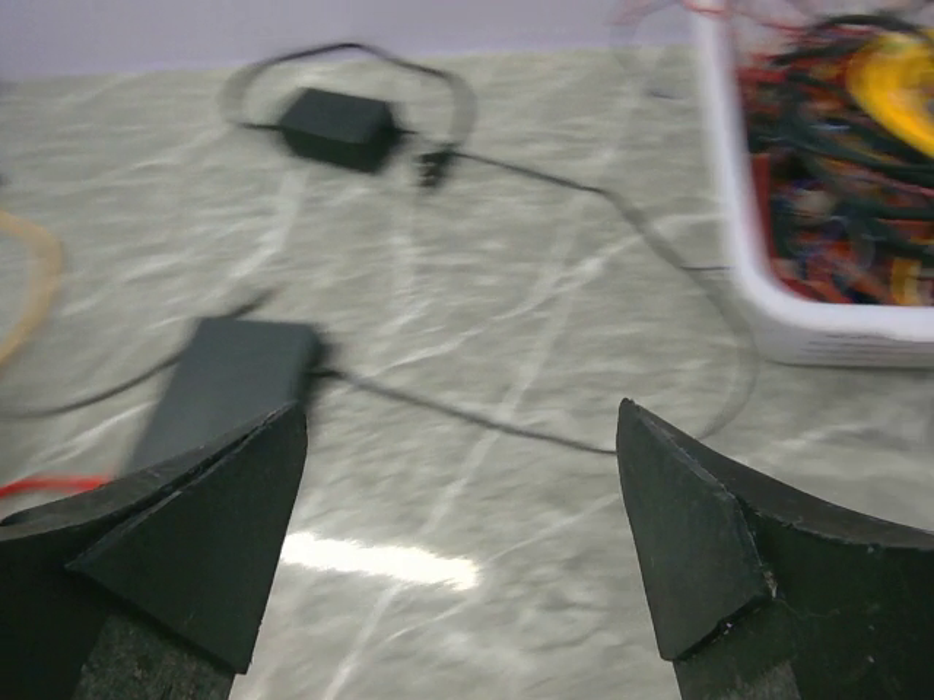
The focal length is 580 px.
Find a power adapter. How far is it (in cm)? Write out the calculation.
Location: (342, 130)
Opposite edges: (281, 114), (397, 142)
Size in pixels = sqrt((397 - 281)^2 + (142 - 114)^2) = 119 px
Physical size: about 10.8 cm
Distance from the camera = focal length * physical size / size in pixels = 580 * 10.8 / 119 = 52.6 cm
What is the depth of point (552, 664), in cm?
29.0
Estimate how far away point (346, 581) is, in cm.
32.8
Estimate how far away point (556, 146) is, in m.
0.490
